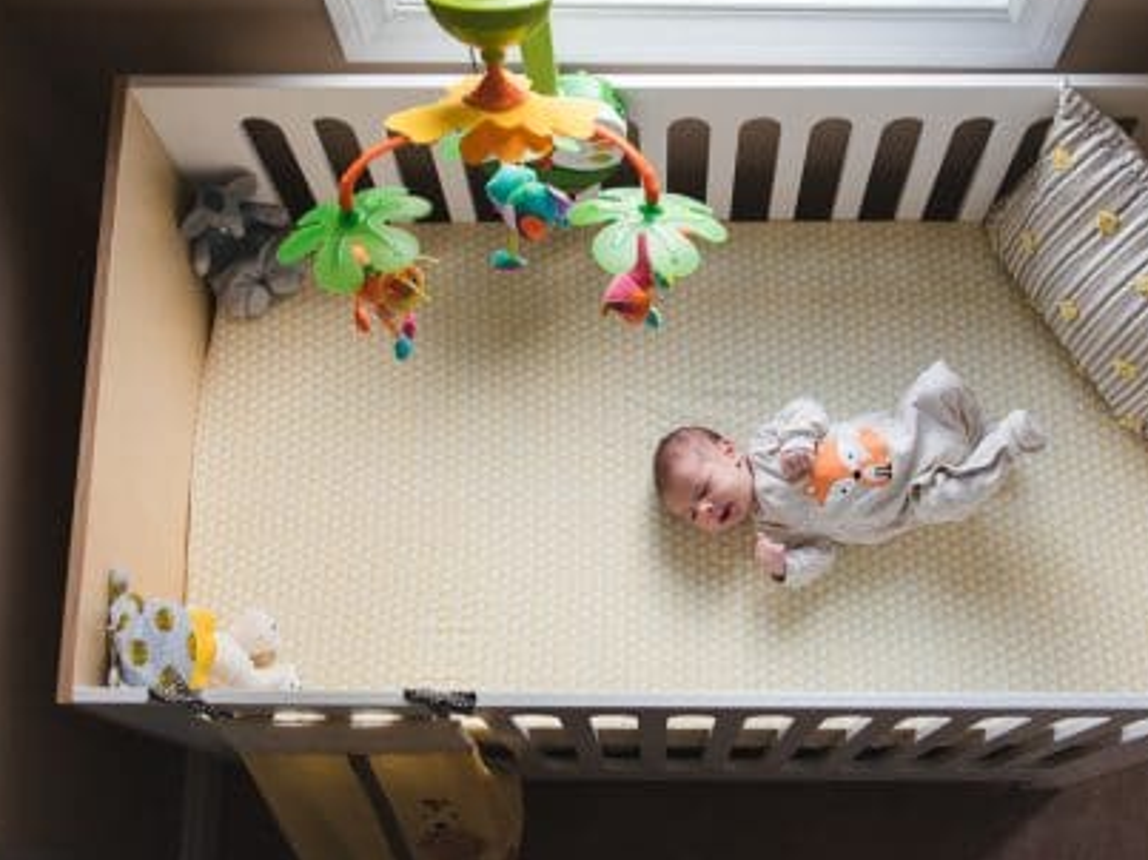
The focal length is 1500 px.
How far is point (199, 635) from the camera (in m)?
1.52
